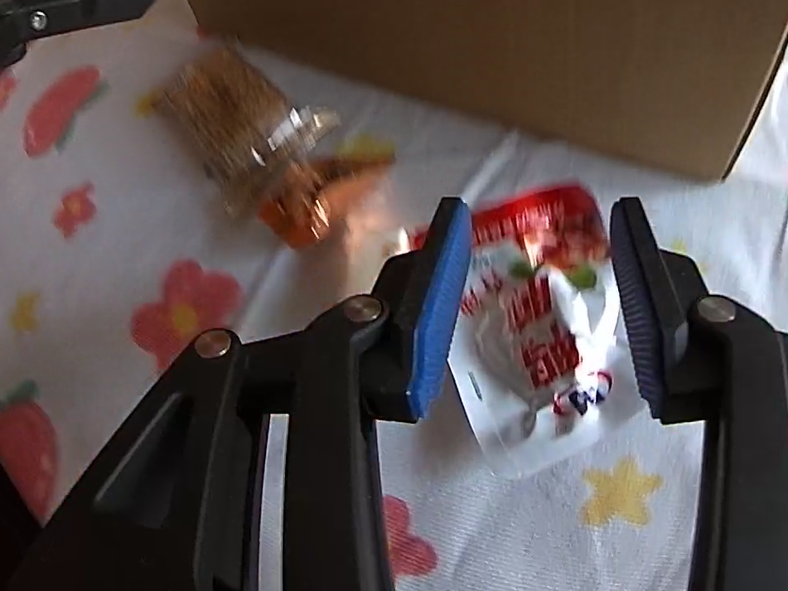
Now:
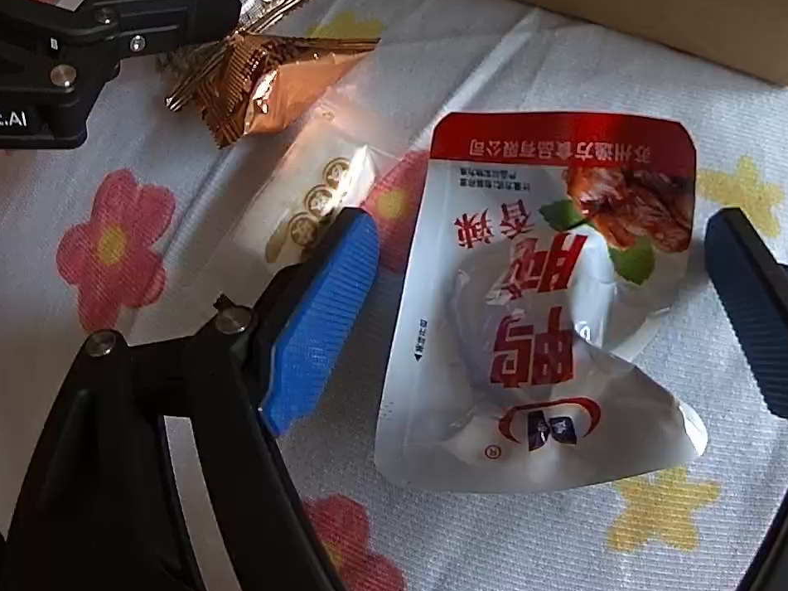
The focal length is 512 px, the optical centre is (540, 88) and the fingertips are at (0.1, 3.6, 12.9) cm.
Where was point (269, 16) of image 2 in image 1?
[305, 141]
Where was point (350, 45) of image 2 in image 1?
[373, 163]
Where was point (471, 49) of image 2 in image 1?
[468, 164]
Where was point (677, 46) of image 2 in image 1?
[625, 155]
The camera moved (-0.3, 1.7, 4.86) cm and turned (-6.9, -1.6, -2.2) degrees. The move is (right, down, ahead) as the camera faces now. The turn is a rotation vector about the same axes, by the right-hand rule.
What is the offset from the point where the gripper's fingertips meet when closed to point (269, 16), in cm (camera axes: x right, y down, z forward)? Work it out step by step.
Same point in image 1: (305, 141)
Lens distortion: too large to triangulate
Estimated depth ≈ 15.2 cm
Right of the camera ≈ -9.0 cm
Down from the camera ≈ -2.4 cm
Offset = (right, down, depth) - fingertips = (-9.0, -2.4, 15.2) - (0.1, 3.6, 12.9) = (-9.1, -6.0, 2.3) cm
Between the fingers? no
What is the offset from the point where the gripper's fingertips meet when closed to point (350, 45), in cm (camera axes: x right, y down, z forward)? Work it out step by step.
Same point in image 1: (373, 163)
Lens distortion: too large to triangulate
Estimated depth ≈ 14.6 cm
Right of the camera ≈ -5.7 cm
Down from the camera ≈ -1.3 cm
Offset = (right, down, depth) - fingertips = (-5.7, -1.3, 14.6) - (0.1, 3.6, 12.9) = (-5.8, -4.9, 1.7) cm
Between the fingers? no
